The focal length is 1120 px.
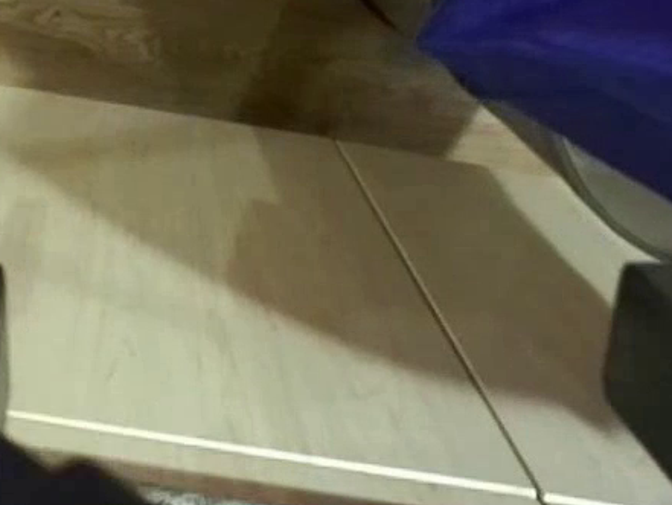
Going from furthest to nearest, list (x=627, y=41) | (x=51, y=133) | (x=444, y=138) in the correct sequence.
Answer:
(x=444, y=138), (x=51, y=133), (x=627, y=41)

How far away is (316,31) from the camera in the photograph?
1.282 metres

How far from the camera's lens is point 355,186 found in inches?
43.69

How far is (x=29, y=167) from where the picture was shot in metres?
0.941

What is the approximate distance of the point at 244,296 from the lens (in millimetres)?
781

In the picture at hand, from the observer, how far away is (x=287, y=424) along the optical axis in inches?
24.12

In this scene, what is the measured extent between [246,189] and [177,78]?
300 mm

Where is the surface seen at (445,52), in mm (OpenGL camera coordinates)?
(57, 109, -628)

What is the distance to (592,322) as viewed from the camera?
909 mm

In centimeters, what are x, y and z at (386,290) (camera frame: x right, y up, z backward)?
(3.5, -2.8, -86.6)

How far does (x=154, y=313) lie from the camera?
711mm

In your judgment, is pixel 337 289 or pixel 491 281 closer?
pixel 337 289

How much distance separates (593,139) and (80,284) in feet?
1.075

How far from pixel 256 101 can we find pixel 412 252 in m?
0.402

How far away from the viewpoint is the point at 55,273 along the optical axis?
2.417ft

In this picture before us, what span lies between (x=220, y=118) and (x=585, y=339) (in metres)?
0.573

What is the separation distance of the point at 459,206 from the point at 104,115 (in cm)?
37.3

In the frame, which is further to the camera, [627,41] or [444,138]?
[444,138]

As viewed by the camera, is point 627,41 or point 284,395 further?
point 284,395

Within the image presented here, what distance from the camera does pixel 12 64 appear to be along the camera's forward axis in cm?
122.7

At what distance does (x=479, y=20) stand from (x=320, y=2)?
2.281ft

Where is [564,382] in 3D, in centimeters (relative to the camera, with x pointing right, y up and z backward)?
(14.4, -8.4, -78.2)

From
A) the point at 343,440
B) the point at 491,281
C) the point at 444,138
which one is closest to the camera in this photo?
the point at 343,440
